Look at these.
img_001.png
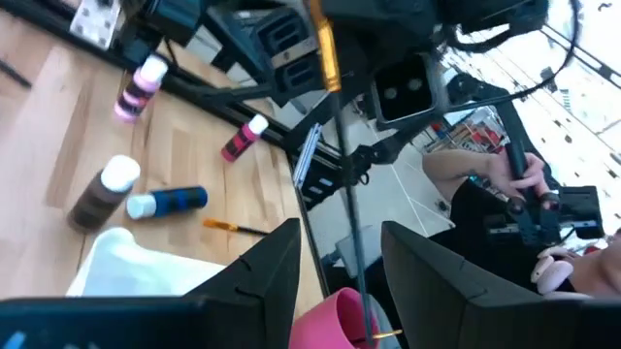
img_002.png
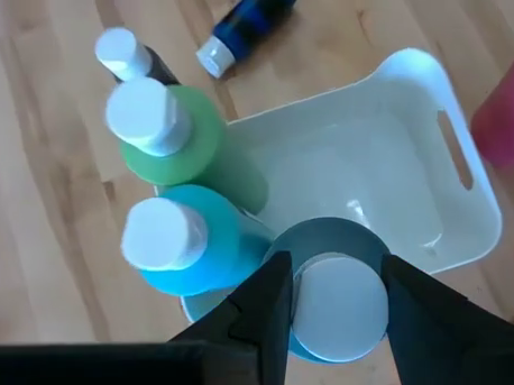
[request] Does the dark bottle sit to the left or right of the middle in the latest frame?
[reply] Left
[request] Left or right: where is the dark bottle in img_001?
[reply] Left
